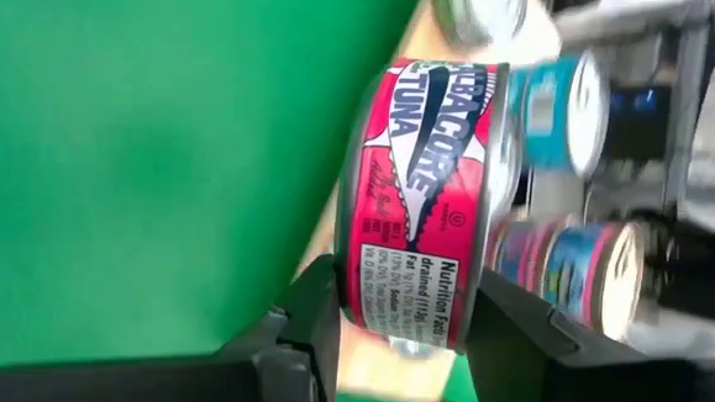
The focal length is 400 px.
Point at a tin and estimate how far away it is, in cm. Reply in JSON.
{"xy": [431, 175], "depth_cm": 8.2}
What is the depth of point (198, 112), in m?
0.242
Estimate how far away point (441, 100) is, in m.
0.087
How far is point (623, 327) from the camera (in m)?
0.292
